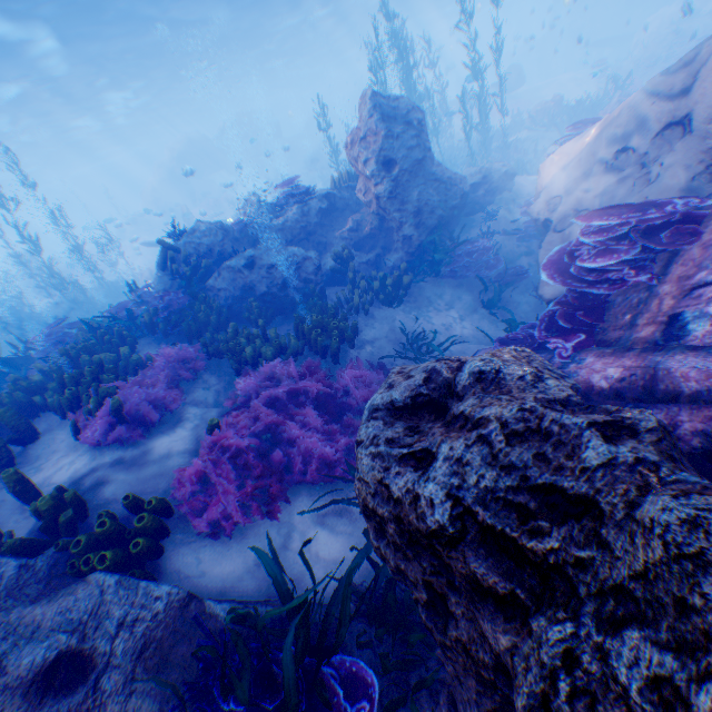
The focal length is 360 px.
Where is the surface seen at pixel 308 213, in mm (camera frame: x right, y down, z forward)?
(-1416, -4282, 10664)

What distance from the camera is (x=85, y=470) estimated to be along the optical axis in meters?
4.87

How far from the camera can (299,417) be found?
5.72m

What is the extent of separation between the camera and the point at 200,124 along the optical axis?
59.0 metres

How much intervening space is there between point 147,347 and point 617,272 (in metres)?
8.80

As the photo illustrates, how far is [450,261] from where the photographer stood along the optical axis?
880 cm

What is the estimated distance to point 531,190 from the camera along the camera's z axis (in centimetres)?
1123

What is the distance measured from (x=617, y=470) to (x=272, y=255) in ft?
27.1

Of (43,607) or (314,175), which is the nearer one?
(43,607)

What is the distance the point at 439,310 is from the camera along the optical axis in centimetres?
877

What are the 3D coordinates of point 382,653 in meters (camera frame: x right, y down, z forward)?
(0.23, 2.63, 3.14)

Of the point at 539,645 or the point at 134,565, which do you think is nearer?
the point at 539,645

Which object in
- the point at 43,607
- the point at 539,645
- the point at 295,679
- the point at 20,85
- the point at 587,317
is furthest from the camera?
the point at 20,85

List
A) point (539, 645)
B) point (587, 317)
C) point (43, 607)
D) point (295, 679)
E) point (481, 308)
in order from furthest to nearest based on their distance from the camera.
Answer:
point (481, 308) > point (587, 317) > point (43, 607) > point (295, 679) > point (539, 645)

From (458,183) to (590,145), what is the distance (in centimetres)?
352

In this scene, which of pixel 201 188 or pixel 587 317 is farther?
pixel 201 188

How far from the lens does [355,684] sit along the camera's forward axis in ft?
8.89

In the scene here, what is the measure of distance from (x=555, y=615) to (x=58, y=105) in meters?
40.9

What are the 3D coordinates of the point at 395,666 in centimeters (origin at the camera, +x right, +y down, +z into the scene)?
(32, 254, 290)

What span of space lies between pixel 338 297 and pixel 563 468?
7470mm

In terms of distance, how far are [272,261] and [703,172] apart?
25.4 ft

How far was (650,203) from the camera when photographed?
13.7 feet

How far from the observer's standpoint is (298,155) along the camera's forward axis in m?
43.7
